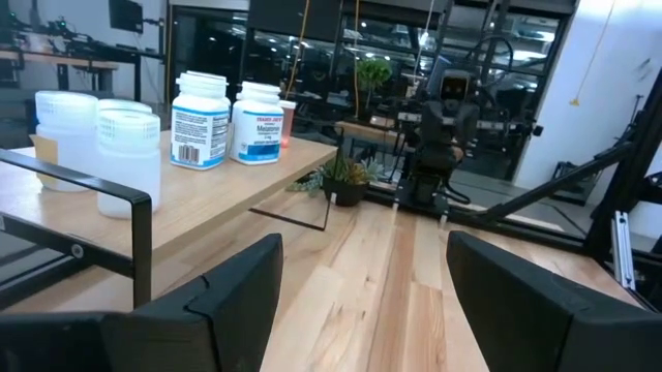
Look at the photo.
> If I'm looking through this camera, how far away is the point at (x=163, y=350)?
around 4.6 centimetres
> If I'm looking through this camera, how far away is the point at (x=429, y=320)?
around 39.4 centimetres
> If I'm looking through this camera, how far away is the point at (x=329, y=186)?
around 69.6 centimetres
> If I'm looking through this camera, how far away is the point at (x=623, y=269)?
around 60.4 centimetres
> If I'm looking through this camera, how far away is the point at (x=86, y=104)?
around 20.6 centimetres
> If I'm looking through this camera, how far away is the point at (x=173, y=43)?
around 380.5 centimetres
